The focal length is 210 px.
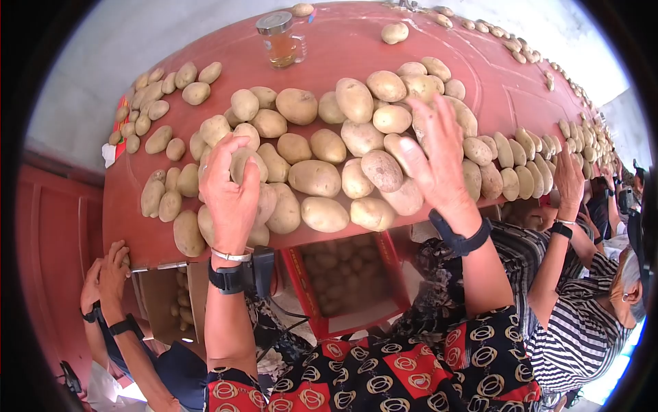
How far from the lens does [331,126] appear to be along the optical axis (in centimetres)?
35.3

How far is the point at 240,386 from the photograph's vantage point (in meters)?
0.194

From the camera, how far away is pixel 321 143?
32.7cm

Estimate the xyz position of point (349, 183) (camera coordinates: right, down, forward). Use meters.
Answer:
(0.020, -0.056, 0.319)

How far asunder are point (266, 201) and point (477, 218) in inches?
10.94

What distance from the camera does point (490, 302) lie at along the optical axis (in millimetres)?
225

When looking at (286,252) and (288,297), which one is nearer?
(286,252)

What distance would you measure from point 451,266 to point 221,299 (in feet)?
1.216

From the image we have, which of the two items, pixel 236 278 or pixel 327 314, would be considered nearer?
pixel 236 278

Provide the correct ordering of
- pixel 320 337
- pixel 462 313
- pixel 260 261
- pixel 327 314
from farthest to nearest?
1. pixel 327 314
2. pixel 320 337
3. pixel 462 313
4. pixel 260 261

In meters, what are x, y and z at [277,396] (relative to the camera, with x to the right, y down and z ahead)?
(-0.082, 0.246, 0.209)

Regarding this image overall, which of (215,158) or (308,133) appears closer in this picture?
(215,158)

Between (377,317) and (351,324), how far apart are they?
7.4cm

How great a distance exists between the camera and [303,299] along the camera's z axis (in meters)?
0.505

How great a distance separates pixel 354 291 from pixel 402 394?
49.2 cm

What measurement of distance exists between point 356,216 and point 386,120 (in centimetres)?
15.7

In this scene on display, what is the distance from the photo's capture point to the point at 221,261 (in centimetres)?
22.2

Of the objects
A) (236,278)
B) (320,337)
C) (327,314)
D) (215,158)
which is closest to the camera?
(215,158)

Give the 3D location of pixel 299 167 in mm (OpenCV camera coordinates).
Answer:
(-57, -83, 321)

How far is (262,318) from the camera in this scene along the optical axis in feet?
1.112

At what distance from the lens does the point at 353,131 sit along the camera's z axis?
318 mm

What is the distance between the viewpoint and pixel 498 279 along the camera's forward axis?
0.732 ft

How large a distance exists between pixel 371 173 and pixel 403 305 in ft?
1.276
